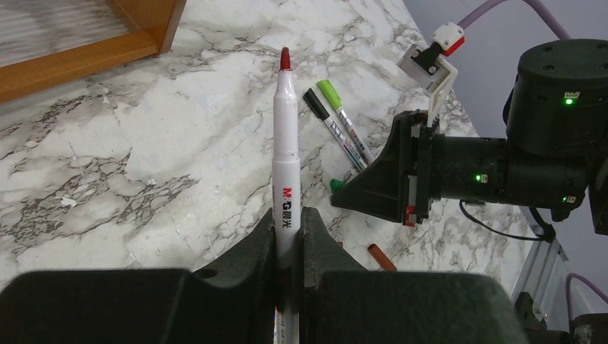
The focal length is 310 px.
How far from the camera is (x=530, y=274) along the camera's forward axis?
55.6 cm

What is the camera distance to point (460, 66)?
0.635 m

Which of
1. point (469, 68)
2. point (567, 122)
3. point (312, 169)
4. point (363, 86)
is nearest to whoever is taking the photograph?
point (567, 122)

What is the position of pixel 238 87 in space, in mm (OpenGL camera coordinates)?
(-72, 93, -327)

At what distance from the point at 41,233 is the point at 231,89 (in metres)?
0.198

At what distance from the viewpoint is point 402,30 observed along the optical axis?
1.903 ft

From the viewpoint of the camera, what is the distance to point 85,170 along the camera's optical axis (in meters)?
0.226

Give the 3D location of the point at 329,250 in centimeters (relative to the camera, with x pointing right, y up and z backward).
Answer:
(0.7, -2.2, -9.1)

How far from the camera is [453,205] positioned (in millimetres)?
487

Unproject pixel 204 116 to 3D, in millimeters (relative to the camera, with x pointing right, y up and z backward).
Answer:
(-97, 56, -294)

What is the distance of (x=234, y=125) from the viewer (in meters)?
0.309

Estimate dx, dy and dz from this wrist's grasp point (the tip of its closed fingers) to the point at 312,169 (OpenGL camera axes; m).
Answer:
(0.013, 0.026, -0.198)

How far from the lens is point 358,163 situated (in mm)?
381

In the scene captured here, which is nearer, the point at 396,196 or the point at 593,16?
the point at 396,196

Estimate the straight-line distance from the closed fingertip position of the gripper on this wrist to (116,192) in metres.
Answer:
0.159

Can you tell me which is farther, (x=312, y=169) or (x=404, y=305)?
(x=312, y=169)

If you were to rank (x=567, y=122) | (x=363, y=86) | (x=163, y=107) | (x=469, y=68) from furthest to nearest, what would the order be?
(x=469, y=68) > (x=363, y=86) > (x=163, y=107) > (x=567, y=122)

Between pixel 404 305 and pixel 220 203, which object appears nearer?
pixel 404 305

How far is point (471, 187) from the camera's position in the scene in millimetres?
255

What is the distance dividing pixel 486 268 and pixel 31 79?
0.583 meters

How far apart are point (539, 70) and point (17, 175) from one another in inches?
13.54

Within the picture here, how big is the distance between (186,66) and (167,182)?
0.120 metres

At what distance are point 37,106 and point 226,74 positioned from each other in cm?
16.1

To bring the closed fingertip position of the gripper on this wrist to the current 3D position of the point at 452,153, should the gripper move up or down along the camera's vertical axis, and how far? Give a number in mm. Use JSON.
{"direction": "up", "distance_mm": 38}

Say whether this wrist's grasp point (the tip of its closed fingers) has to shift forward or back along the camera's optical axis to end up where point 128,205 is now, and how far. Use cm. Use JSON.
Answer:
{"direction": "forward", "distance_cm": 8.5}

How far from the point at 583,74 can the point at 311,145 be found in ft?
0.783

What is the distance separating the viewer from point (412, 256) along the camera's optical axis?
0.395 metres
